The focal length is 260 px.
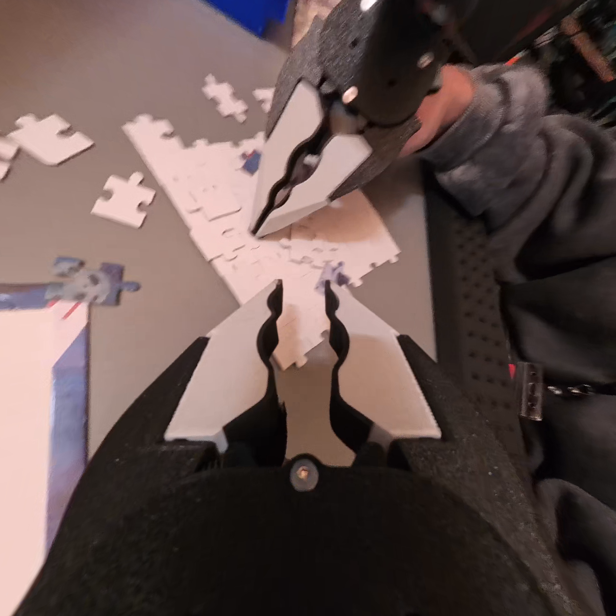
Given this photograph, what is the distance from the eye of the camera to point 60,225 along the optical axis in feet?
0.51

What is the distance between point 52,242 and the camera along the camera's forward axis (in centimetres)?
15.2

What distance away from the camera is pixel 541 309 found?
0.35 m

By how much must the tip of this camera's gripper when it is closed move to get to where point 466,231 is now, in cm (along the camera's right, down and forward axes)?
(19.7, -8.1, 16.9)

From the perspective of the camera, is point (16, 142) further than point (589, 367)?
No

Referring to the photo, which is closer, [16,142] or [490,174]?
[16,142]

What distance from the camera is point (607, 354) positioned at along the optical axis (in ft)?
0.93

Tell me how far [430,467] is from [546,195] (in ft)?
1.27

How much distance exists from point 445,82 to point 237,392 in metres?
0.26

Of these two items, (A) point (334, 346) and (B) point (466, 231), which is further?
(B) point (466, 231)

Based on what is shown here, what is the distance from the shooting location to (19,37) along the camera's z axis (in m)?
0.18

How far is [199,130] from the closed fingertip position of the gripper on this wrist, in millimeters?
178

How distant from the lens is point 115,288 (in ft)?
0.52

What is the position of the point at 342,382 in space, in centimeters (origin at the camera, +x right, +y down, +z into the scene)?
(1.0, 2.2, 7.6)

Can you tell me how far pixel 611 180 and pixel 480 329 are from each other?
210 millimetres

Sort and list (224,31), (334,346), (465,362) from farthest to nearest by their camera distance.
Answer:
1. (224,31)
2. (465,362)
3. (334,346)

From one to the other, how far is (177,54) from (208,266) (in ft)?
0.69

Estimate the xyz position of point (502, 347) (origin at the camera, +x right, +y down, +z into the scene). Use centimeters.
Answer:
(21.5, 4.3, 28.5)

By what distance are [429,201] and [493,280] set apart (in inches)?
4.94

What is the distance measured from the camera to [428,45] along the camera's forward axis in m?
0.14

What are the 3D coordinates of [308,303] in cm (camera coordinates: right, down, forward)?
(0.0, -0.4, 21.6)

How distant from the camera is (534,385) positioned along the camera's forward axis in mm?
314

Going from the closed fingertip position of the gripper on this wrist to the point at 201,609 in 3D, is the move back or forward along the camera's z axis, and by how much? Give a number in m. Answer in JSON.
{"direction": "back", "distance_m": 0.116}

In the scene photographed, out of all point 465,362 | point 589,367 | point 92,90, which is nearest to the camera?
point 92,90

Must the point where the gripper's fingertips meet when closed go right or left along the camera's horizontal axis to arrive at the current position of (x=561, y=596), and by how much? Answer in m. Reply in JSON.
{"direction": "right", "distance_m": 0.040}

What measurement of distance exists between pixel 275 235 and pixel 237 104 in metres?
0.14

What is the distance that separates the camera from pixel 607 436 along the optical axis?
25.3 centimetres
